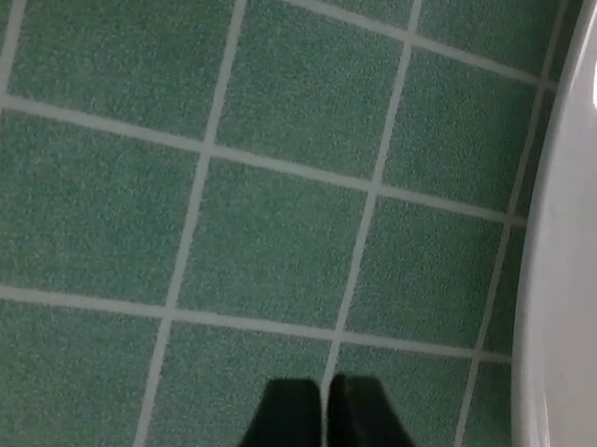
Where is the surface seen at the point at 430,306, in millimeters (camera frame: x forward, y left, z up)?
(245, -34, -22)

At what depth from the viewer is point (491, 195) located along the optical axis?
0.819 ft

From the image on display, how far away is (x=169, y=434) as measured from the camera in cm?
21.3

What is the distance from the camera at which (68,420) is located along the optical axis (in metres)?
0.20

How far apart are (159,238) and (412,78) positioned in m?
0.07

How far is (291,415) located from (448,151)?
0.486 ft

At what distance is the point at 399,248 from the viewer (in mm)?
237

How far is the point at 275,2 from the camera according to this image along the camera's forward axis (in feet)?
0.69

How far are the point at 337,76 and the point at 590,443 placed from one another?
0.14m

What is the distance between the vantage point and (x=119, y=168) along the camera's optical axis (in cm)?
19.7

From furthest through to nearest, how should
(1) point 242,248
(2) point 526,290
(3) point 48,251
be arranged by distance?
(2) point 526,290
(1) point 242,248
(3) point 48,251

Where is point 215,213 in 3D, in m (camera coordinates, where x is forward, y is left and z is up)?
(0.210, 0.018, 0.002)

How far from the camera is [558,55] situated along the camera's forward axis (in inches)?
10.03

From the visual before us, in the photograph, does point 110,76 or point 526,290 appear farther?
point 526,290

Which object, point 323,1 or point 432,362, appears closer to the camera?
point 323,1

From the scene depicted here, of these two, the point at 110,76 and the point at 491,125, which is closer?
the point at 110,76

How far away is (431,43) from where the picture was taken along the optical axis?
23.2 centimetres

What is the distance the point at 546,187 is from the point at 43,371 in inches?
5.21

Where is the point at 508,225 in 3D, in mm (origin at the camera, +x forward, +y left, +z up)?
(255, -56, 0)

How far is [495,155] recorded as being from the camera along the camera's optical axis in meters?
0.25

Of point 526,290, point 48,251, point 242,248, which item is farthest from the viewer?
point 526,290

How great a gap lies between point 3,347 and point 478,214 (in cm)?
12.4

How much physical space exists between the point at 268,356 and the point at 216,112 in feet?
0.20
